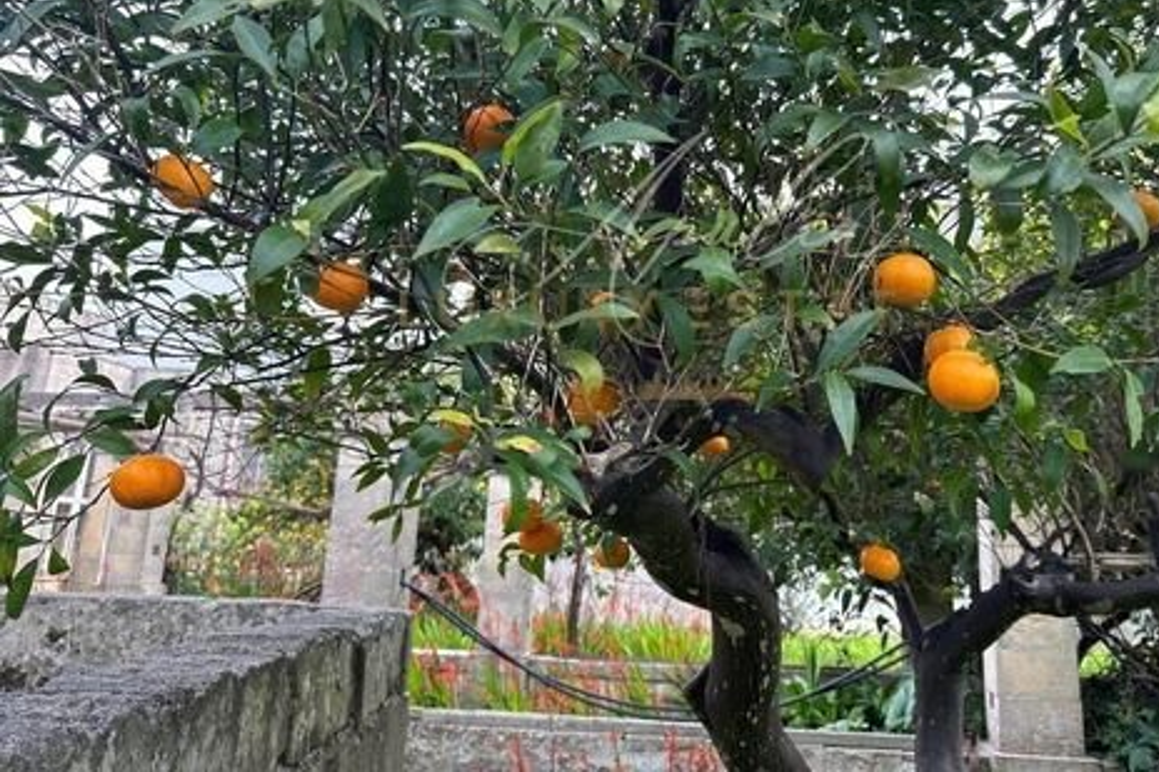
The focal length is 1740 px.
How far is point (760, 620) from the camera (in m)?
1.86
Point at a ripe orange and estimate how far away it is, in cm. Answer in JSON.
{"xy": [148, 480], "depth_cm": 152.0}
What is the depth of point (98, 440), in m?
1.46
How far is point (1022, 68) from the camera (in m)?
1.71
